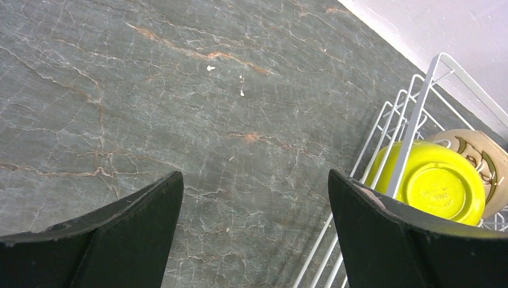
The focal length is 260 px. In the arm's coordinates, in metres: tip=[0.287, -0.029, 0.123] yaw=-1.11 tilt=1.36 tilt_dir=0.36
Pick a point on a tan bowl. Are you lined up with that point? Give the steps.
Tan bowl: pixel (471, 143)
Where the gripper would land, going straight down: (204, 213)
Gap right in the picture ≈ 0.269 m
Gap up in the picture ≈ 0.079 m
Picture right, in the arm's axes = (cos(yaw), sin(yaw)) = (cos(-1.11), sin(-1.11)) = (0.445, -0.896)
Picture up, in the arm's axes = (-sin(yaw), cos(yaw)) = (0.896, 0.445)
Move = gap right × picture right + gap up × picture up = 0.269 × (0.445, -0.896) + 0.079 × (0.896, 0.445) = (0.190, -0.206) m
Goal = tip + move = (0.287, -0.029) + (0.190, -0.206) = (0.477, -0.235) m
Length of the move = √(0.190² + (-0.206)²) = 0.280 m
Lined up (within 0.02 m)? 0.280 ≥ 0.02, so no
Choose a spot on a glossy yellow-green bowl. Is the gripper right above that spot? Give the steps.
Glossy yellow-green bowl: pixel (441, 189)
Where the gripper would land, going straight down: (204, 213)
Gap right in the picture ≈ 0.192 m
Gap up in the picture ≈ 0.018 m
Picture right, in the arm's axes = (cos(yaw), sin(yaw)) = (cos(-1.11), sin(-1.11)) = (0.445, -0.896)
Picture up, in the arm's axes = (-sin(yaw), cos(yaw)) = (0.896, 0.445)
Move = gap right × picture right + gap up × picture up = 0.192 × (0.445, -0.896) + 0.018 × (0.896, 0.445) = (0.102, -0.164) m
Goal = tip + move = (0.287, -0.029) + (0.102, -0.164) = (0.389, -0.193) m
Length of the move = √(0.102² + (-0.164)²) = 0.193 m
Lined up (within 0.02 m)? 0.193 ≥ 0.02, so no
